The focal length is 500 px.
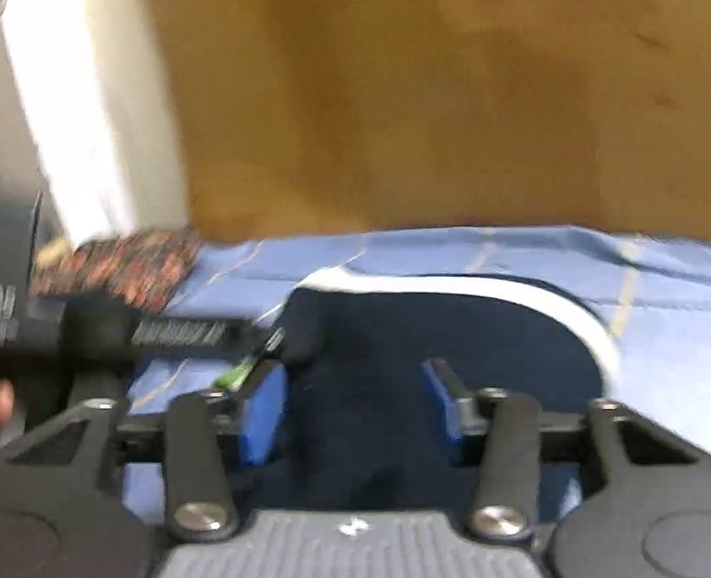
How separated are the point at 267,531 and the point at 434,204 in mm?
512

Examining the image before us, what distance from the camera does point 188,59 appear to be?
67.1 cm

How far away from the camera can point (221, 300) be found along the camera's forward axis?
1.818ft

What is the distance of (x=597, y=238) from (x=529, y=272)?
0.075 metres

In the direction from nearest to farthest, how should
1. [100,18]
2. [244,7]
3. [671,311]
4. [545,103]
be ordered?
[671,311] → [545,103] → [244,7] → [100,18]

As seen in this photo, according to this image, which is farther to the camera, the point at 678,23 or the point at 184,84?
the point at 184,84

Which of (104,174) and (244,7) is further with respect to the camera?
(104,174)

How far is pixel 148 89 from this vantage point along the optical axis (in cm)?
75.5

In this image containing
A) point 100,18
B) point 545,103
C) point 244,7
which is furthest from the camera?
point 100,18

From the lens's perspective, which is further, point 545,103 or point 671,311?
point 545,103

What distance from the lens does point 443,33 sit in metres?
0.449

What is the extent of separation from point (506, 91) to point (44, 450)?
47.1cm

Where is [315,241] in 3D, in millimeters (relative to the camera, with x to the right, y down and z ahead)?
(-53, -63, 660)

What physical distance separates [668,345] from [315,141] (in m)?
0.469

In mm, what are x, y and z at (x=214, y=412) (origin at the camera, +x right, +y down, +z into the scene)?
(-28, 25, 97)

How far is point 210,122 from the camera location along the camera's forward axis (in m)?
0.701

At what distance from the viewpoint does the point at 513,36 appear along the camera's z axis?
16.20 inches

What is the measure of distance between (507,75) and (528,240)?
16.2 cm

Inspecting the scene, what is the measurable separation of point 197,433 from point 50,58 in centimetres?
104.9

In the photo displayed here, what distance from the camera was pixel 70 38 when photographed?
811 millimetres

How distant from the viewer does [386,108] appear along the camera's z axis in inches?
20.75

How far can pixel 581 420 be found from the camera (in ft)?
0.283

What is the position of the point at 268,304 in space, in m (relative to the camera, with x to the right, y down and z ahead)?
(-0.091, 0.016, 0.519)
